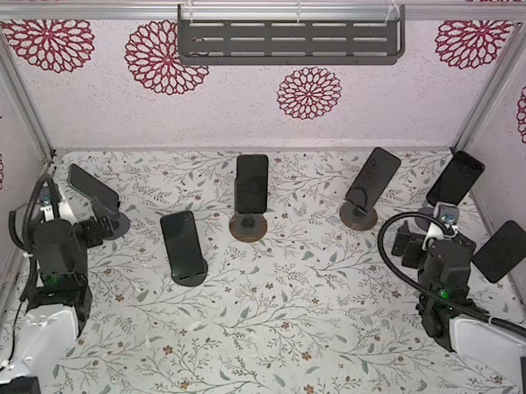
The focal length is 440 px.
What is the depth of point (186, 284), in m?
0.96
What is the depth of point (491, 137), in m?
1.15
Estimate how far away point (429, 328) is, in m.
0.69
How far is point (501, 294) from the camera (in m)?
0.97
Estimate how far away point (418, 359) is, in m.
0.87
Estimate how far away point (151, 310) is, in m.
0.94
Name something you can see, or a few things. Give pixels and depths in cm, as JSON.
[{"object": "black phone on wood-rim stand", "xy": [369, 185], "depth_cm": 102.3}, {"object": "black phone on centre stand", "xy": [250, 190], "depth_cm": 99.8}, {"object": "dark grey round stand", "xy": [191, 273], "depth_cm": 93.3}, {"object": "centre wood-rim phone stand", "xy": [246, 228], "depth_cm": 106.3}]
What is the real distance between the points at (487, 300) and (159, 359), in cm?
71.4
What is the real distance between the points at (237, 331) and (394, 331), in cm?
32.5
